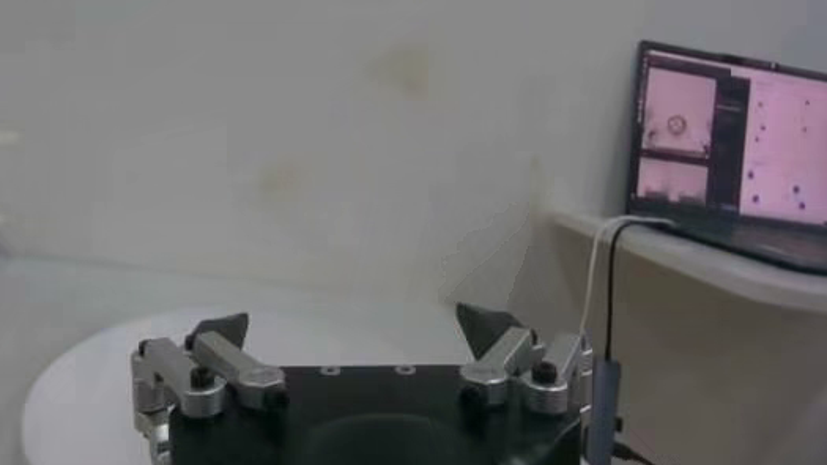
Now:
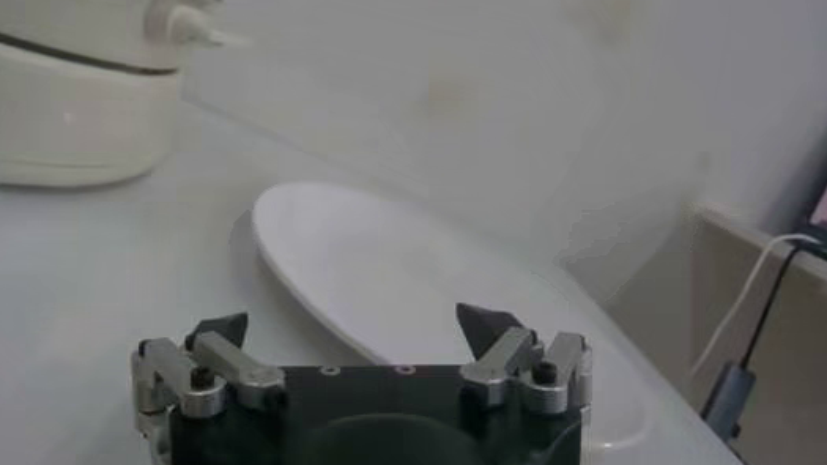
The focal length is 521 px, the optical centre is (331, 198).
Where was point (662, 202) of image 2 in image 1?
[512, 215]
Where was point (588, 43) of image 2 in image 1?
[392, 95]
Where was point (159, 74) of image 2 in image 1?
out of view
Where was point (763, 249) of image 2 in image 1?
[594, 239]
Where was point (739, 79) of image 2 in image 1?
[535, 89]
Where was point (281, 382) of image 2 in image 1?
on the gripper
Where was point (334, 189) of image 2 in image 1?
[159, 320]
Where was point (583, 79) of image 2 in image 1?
[400, 128]
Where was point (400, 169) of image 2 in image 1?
[260, 260]
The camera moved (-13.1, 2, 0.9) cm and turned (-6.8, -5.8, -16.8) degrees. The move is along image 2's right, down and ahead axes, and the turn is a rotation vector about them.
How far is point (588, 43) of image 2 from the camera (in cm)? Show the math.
In image 1: (392, 95)
Lens distortion: small
With the camera's turn undone = (392, 95) rotated by (6.8, 5.8, 16.8) degrees = (486, 58)
Parallax in x = 486 − 588 = -102 px
Pixels from centre = 486 − 331 = 155 px
Depth = (focal length × move right − pixels from centre × move ahead) ÷ parallax = (521 × (-13.1) − 155 × 0.9) ÷ (-102) = (-6825.1 − 139.5) ÷ (-102) = -6964.6 ÷ (-102) = 68.3 cm
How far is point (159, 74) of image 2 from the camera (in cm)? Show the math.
In image 1: out of view, so can't triangulate
Estimated depth ≈ 36.1 cm
